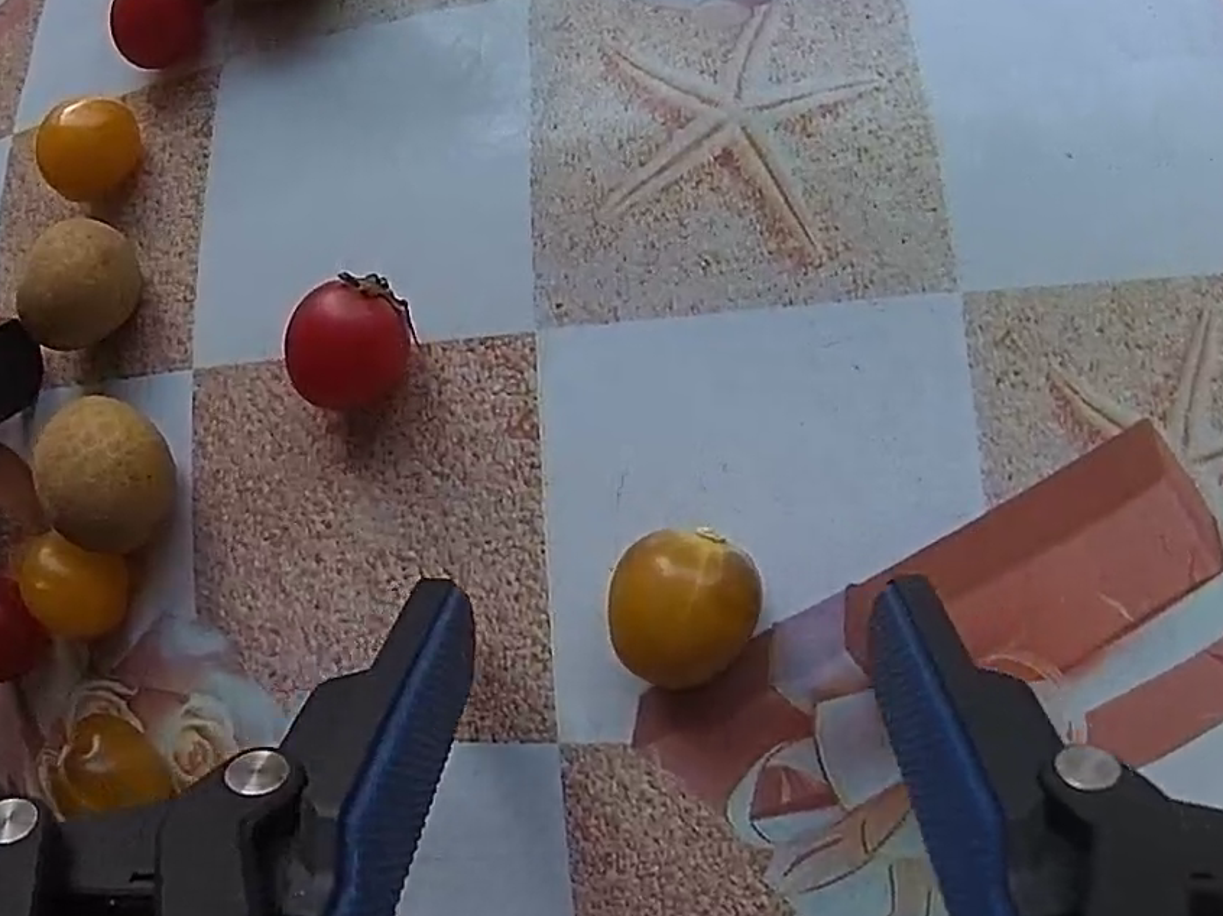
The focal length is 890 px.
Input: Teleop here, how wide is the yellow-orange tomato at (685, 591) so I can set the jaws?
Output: 2.0 centimetres
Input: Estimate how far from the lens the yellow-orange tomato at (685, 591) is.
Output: 11.2 centimetres
